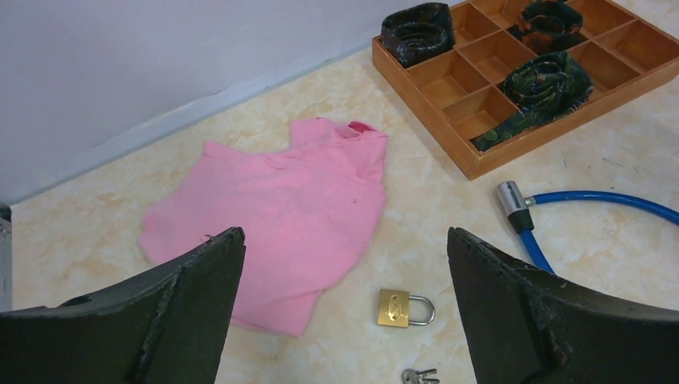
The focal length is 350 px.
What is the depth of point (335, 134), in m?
0.448
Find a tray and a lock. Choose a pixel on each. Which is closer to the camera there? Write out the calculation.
Tray: at (451, 106), depth: about 44.5 cm
Lock: at (395, 299), depth: about 36.3 cm
Comparison: 36.3 < 44.5
Closer: lock
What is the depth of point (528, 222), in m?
0.382
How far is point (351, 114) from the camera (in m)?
0.515
